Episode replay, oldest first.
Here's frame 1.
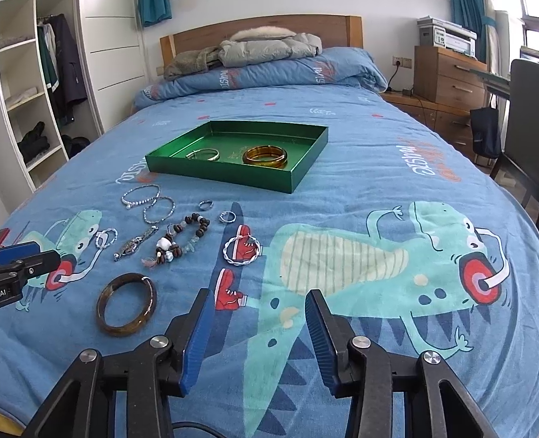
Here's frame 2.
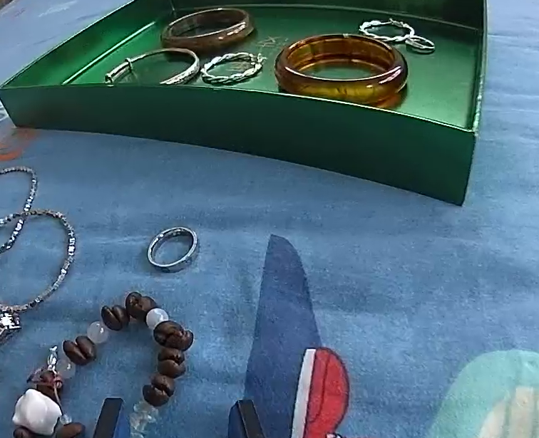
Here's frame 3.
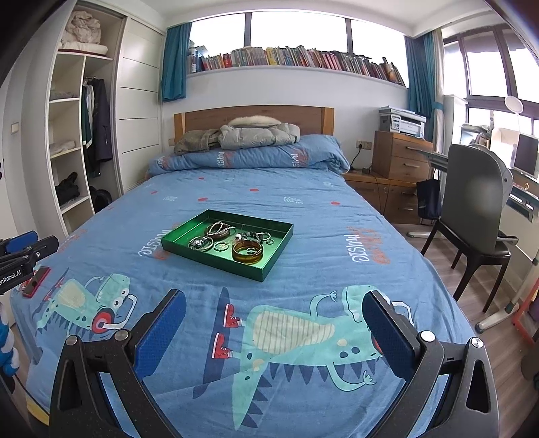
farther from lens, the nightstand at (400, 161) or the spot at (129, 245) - the nightstand at (400, 161)
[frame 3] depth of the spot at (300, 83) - 1606 mm
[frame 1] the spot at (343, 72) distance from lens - 1191 mm
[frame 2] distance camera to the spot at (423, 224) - 162 mm
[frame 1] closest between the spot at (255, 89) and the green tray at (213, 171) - the green tray at (213, 171)
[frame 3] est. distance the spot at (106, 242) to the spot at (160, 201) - 375 mm
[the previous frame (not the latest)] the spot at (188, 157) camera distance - 211 mm
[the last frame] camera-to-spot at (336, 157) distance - 1433 mm
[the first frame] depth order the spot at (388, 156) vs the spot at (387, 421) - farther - the spot at (388, 156)
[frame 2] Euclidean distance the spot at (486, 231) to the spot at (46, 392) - 172 mm
